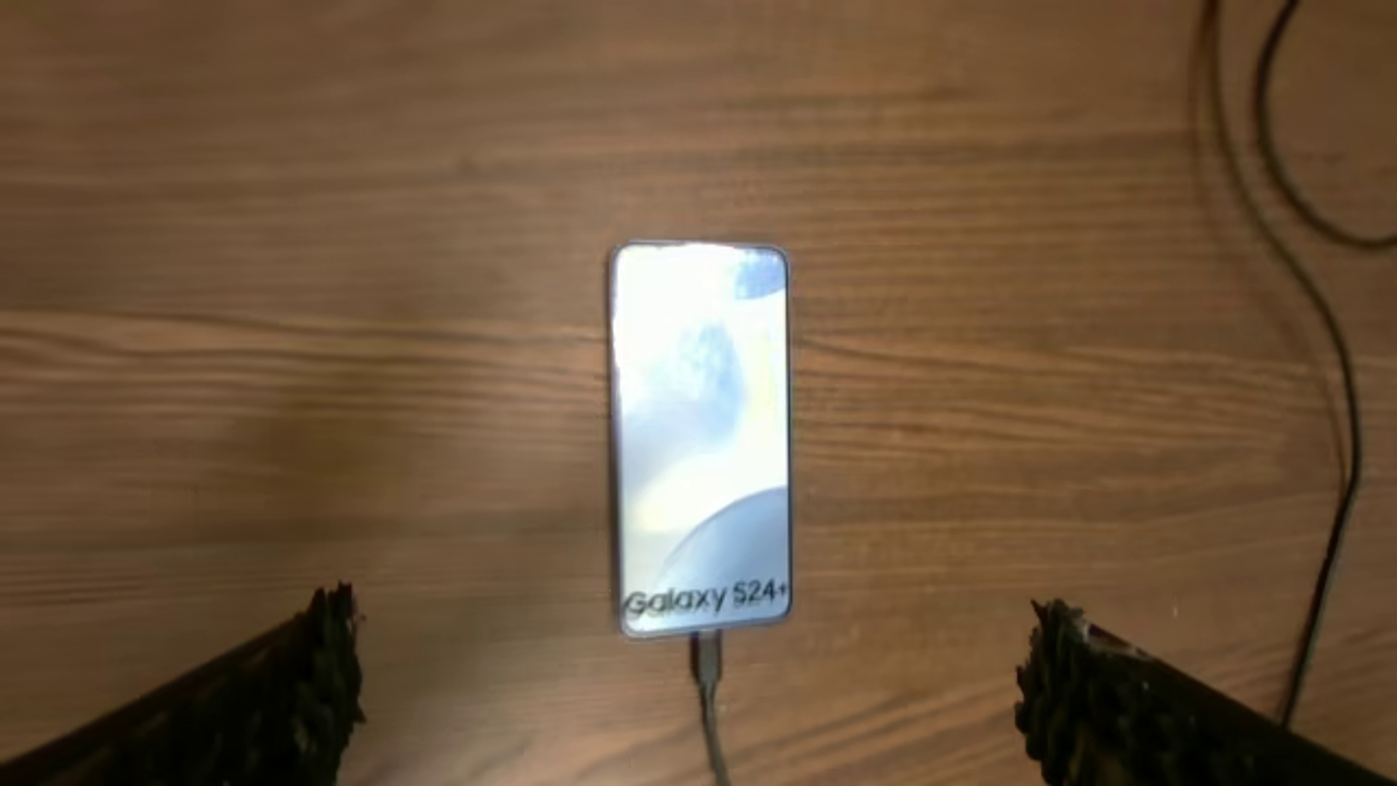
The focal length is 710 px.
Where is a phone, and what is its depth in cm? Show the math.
Position in the image: (701, 356)
Edge pixels: (697, 244), (704, 628)
Size in pixels = sqrt((704 - 697)^2 + (628 - 244)^2) = 384 px
Actual size: about 15.7 cm
Distance from the camera = focal length * actual size / size in pixels = 710 * 15.7 / 384 = 29.0 cm
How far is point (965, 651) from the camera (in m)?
0.34
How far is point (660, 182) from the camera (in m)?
0.29
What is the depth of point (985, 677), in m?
0.34
